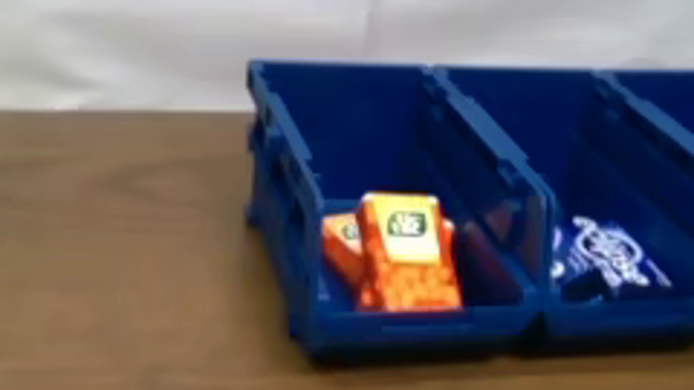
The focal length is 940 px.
The width across the orange box seen at (409, 235) works out to 39mm.
The segment joining the blue tray seen at (683, 154) and the orange box seen at (409, 235) has a length of 142mm.
The depth at the orange box seen at (409, 235) is 413mm.
